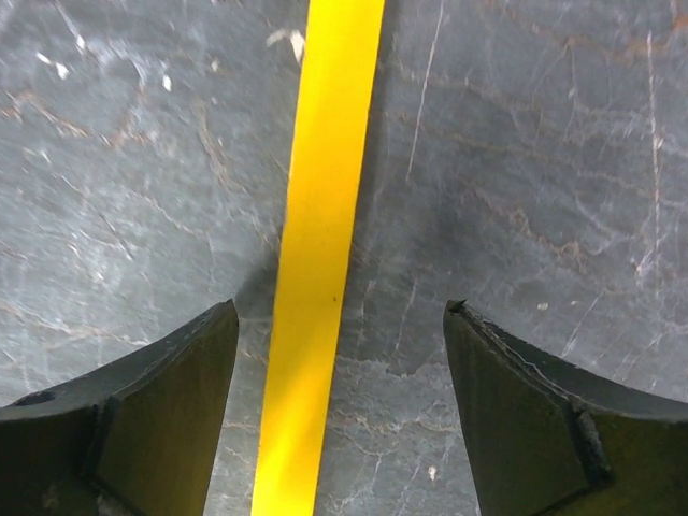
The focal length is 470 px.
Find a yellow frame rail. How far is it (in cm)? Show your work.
Location: (304, 364)
Endpoints: (281, 253), (347, 261)
Size in pixels = sqrt((347 - 281)**2 + (261 - 253)**2) = 66 px
Physical size ~ 2.2 cm
Depth = focal length * physical size / size in pixels = 470 * 2.2 / 66 = 15.7 cm
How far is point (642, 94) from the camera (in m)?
0.156
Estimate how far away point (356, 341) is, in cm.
16.3
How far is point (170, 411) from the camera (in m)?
0.090
